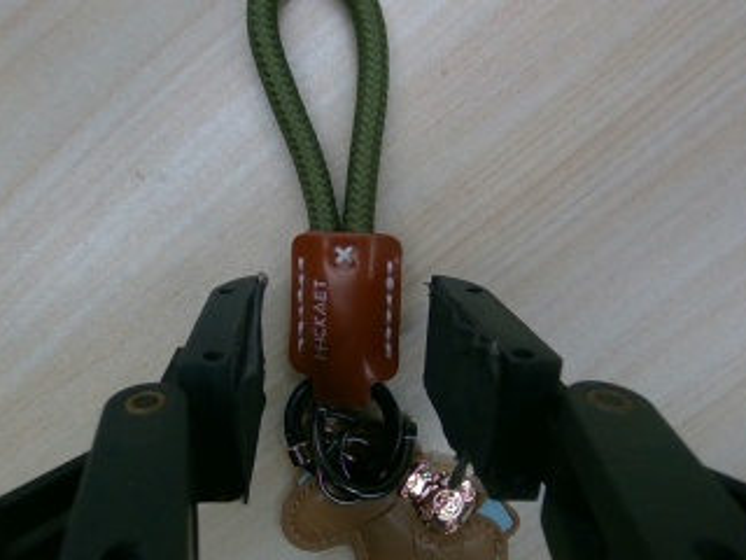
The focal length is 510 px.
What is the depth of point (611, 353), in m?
0.124
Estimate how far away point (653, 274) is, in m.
0.121
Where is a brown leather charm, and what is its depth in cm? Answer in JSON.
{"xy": [343, 262], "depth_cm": 11.1}
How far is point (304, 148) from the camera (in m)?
0.116
